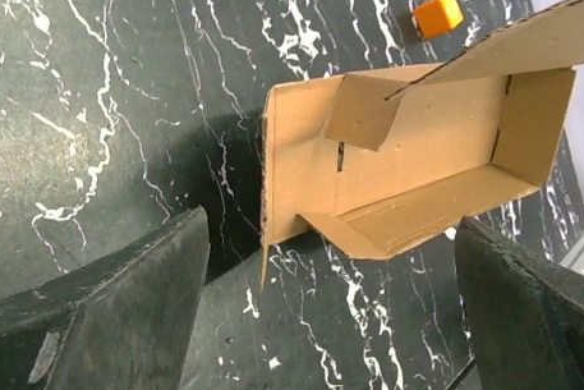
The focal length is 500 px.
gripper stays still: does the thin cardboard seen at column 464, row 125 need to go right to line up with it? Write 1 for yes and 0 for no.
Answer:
0
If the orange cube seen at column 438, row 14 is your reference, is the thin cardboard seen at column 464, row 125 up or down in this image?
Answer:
Down.
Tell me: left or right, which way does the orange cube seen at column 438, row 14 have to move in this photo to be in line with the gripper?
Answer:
Left.
